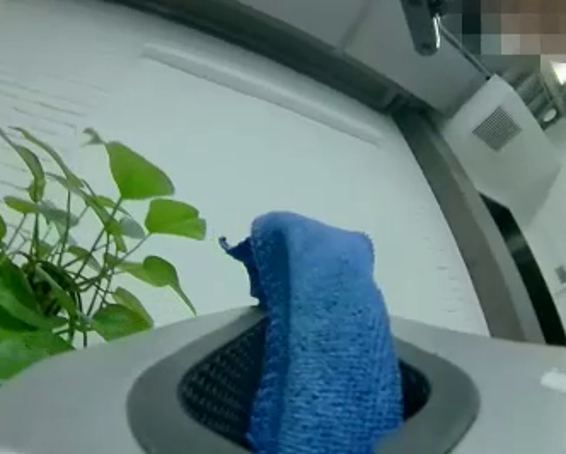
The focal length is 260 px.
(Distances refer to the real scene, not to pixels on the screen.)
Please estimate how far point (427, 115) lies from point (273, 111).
About 1.73 m.
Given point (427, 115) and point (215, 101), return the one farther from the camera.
Point (427, 115).
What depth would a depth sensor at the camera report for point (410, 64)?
About 1.61 m.
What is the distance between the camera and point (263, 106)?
About 1.38 m.
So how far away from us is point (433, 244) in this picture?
About 1.45 m.
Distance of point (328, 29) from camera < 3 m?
Yes.
